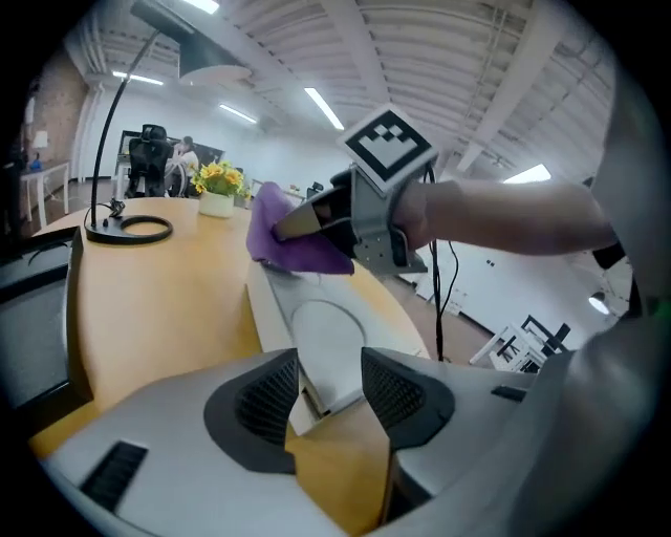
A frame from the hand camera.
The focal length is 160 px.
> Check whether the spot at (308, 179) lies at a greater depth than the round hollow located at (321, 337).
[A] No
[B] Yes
B
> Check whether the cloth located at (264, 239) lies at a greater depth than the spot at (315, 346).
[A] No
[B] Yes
B
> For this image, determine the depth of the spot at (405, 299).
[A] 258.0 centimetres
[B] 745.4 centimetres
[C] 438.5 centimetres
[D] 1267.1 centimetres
A
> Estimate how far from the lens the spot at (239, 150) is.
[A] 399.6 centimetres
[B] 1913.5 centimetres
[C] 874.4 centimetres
A
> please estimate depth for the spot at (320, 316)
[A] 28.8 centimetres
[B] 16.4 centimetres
B
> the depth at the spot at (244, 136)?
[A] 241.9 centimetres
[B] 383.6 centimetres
B
